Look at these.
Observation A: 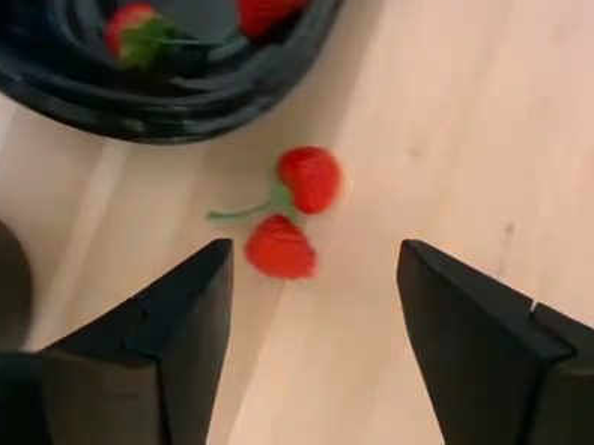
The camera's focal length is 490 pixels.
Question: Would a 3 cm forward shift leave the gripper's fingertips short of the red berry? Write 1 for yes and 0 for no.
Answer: 1

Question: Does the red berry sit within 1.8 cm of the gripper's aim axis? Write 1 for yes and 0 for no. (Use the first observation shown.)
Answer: 0

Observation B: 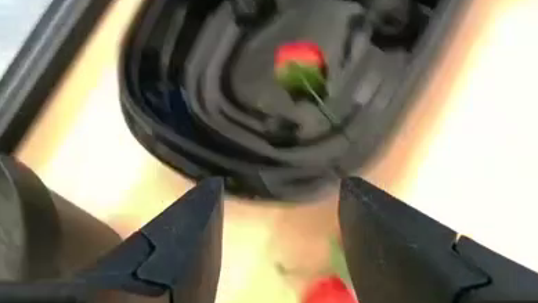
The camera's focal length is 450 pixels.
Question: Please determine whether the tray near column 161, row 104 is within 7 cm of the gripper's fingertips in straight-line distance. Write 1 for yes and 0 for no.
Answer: 0

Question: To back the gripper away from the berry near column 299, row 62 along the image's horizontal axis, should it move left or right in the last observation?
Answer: left

